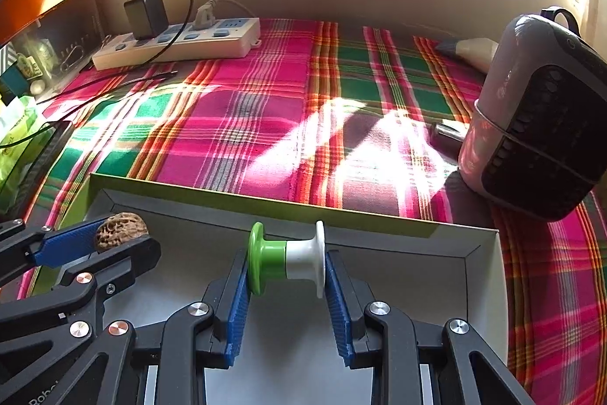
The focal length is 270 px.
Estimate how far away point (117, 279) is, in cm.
9.2
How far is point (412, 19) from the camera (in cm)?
32.4
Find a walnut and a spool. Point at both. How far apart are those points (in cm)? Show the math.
Walnut: pixel (123, 227), depth ≈ 12.5 cm
Spool: pixel (271, 258), depth ≈ 10.4 cm
Difference across the image ≈ 8.1 cm
Depth difference = 12.5 - 10.4 = 2.1 cm
Straight-line distance = √(difference across the image² + depth difference²) = √(8.1² + 2.1²) = 8.4 cm
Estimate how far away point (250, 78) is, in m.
0.247
